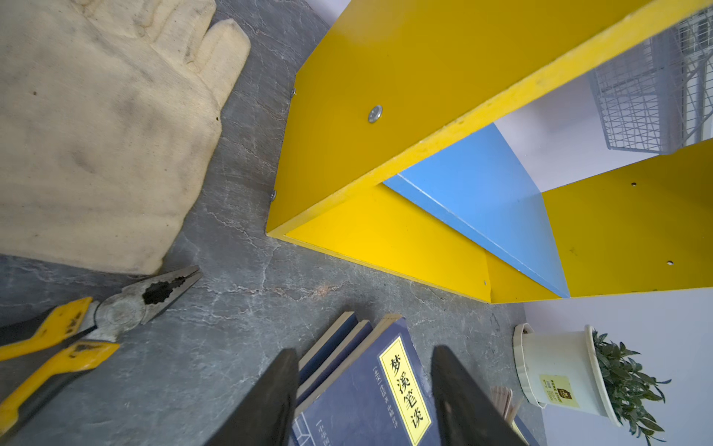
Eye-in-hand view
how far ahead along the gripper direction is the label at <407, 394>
8.4 centimeters.
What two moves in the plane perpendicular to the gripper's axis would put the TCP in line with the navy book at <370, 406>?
0.9 centimeters to the right / 14.4 centimeters down.
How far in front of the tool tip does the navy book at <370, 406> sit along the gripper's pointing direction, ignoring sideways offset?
6.5 centimeters.
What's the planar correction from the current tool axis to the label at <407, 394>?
4.6 centimeters to the right / 16.2 centimeters down.
